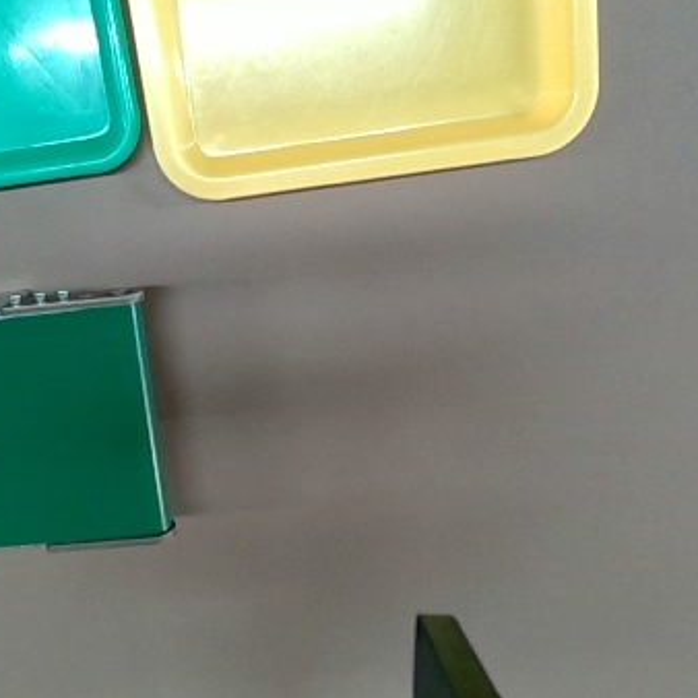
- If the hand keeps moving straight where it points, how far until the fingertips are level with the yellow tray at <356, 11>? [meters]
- 0.347 m ahead.
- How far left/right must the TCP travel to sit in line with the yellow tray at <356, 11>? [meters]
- Something like 0.084 m right.
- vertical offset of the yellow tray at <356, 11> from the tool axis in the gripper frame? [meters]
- The gripper should go 0.223 m up.
